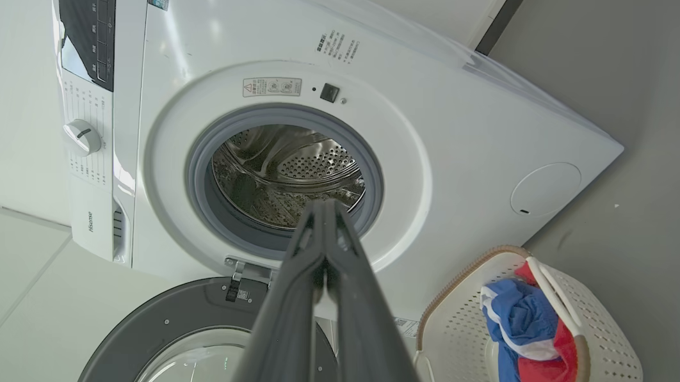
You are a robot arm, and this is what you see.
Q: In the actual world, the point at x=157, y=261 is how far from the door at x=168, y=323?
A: 137 mm
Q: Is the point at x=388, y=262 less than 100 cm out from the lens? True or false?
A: true
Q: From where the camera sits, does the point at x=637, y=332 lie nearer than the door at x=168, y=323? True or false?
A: true
